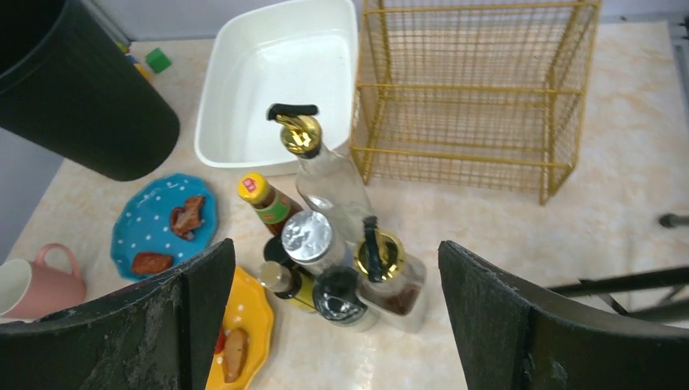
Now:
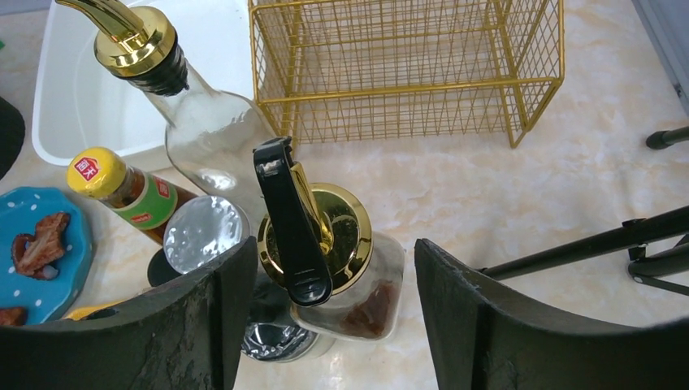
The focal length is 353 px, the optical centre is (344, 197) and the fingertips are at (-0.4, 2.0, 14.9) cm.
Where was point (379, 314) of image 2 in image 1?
[405, 302]
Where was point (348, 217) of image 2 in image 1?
[394, 248]
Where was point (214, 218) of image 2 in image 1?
[313, 225]
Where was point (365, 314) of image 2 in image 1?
[397, 300]
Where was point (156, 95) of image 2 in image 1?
[303, 159]
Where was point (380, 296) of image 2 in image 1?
[408, 294]
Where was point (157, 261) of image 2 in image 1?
[271, 244]
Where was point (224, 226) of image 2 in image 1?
[319, 231]
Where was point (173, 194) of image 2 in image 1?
[288, 204]
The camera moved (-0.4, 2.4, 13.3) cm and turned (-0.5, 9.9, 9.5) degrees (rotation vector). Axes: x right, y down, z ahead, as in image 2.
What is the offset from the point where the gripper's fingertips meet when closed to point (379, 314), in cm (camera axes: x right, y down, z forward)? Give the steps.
In image 1: (405, 302)
Lens distortion: small
Without the rotation = (405, 302) rotated by (0.5, -9.9, -9.5) degrees = (359, 290)
Parallax in y = 290 − 314 = -24 px
Pixels from centre = 290 − 197 = 93 px
Depth = (focal length × move down − pixels from centre × move ahead) / parallax = (353 × 2.4 − 93 × 13.3) / (-24) = (847.2 − 1236.9) / (-24) = -389.7 / (-24) = 16.2 cm
Right of the camera = (x − centre x) × depth / focal length = (379 − 344) × 16.2 / 353 = 1.6 cm
Down from the camera = (y − centre y) × depth / focal length = (314 − 197) × 16.2 / 353 = 5.4 cm
Offset = (right, down, depth) − fingertips = (1.6, 5.4, 16.2) − (-0.4, 2.0, 14.9) = (2.0, 3.4, 1.3) cm
Would the fingertips close on that exact spot? no
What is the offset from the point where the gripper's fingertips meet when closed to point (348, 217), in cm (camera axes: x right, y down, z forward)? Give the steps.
In image 1: (394, 248)
Lens distortion: small, but the point shifts too little to triangulate reliably
Depth by eye ≈ 12.5 cm
Right of the camera = (x − centre x) × depth / focal length = (348 − 344) × 12.5 / 353 = 0.1 cm
Down from the camera = (y − centre y) × depth / focal length = (217 − 197) × 12.5 / 353 = 0.7 cm
Offset = (right, down, depth) − fingertips = (0.1, 0.7, 12.5) − (-0.4, 2.0, 14.9) = (0.5, -1.3, -2.4) cm
Would the fingertips close on that exact spot? no
